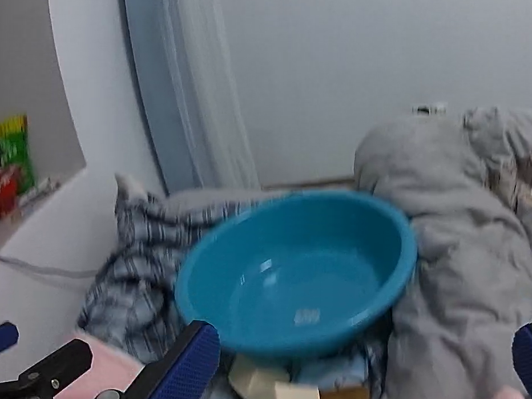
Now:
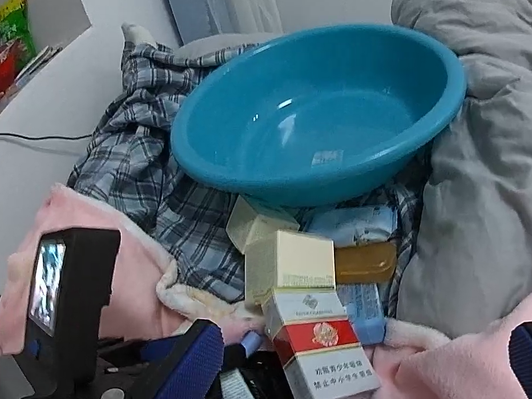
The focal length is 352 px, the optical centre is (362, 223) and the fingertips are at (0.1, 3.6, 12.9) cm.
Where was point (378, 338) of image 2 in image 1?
out of view
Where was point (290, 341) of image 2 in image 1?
out of view
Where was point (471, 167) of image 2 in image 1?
[423, 323]
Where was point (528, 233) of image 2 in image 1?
[468, 371]
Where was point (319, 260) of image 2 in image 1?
out of view
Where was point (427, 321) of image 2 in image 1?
out of view
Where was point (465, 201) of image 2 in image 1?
[418, 352]
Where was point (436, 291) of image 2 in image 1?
out of view
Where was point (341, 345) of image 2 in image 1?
out of view
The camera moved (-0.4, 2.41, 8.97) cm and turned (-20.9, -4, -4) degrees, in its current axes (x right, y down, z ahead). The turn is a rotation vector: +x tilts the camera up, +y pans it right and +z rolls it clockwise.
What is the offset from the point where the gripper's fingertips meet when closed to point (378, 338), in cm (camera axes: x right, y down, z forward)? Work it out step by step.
Match in image 1: out of view, so can't triangulate
Estimated depth ≈ 26.2 cm
Right of the camera ≈ 1.2 cm
Down from the camera ≈ 8.9 cm
From the fingertips = (right, down, depth) − fingertips = (1.2, 8.9, 26.2) − (0.1, 3.6, 12.9) = (1.1, 5.3, 13.3) cm
Is that point where the fingertips would close? no
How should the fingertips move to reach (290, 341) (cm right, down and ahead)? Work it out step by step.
Match in image 1: out of view, so can't triangulate
Estimated depth ≈ 21.1 cm
Right of the camera ≈ -4.6 cm
Down from the camera ≈ 7.5 cm
From the fingertips = (right, down, depth) − fingertips = (-4.6, 7.5, 21.1) − (0.1, 3.6, 12.9) = (-4.7, 3.9, 8.2) cm
Is that point where the fingertips would close? no
